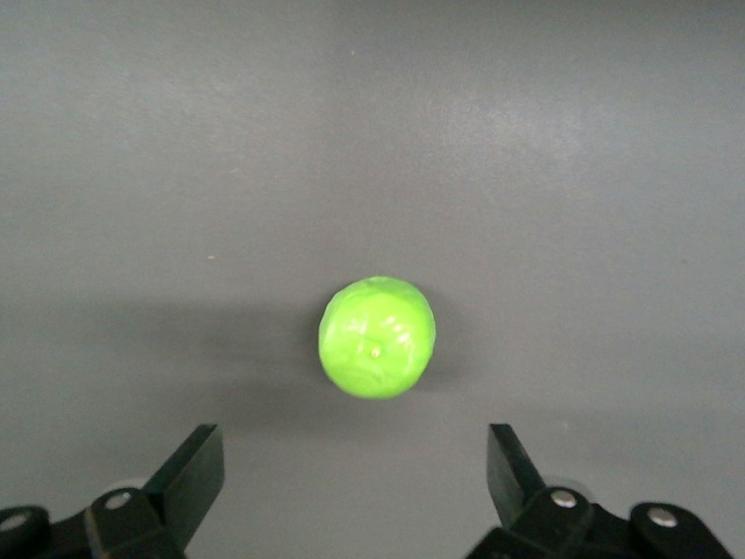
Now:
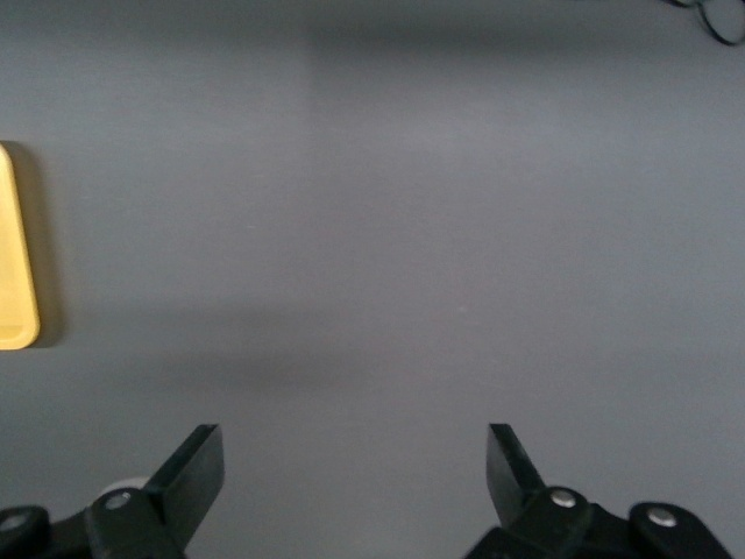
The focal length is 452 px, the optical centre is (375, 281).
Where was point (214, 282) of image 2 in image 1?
[142, 348]
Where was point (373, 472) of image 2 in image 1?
out of view
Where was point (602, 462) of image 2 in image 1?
out of view
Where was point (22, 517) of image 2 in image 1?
on the gripper
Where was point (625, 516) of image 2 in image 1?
on the gripper
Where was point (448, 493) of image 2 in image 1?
out of view
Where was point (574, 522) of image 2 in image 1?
on the gripper
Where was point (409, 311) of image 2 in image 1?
[474, 424]
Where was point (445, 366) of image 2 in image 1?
hidden
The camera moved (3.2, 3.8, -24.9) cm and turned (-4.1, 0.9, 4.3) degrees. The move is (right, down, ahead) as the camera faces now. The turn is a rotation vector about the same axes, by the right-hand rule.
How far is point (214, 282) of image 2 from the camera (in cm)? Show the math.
Match in image 1: (142, 348)
Lens distortion: small
Without the rotation = (142, 348) rotated by (4.1, -0.9, -4.3) degrees = (140, 333)
Shift in x = 140 - 214 = -74 px
Pixels from centre = 140 - 375 = -235 px
Depth = (focal length · move right - pixels from centre · move ahead) / shift = (452 · 3.2 - (-235) · (-24.9)) / (-74) = (1446.4 - 5851.5) / (-74) = -4405.1 / (-74) = 59.5 cm
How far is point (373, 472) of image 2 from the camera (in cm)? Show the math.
Match in image 1: out of view, so can't triangulate
Depth ≈ 65.2 cm
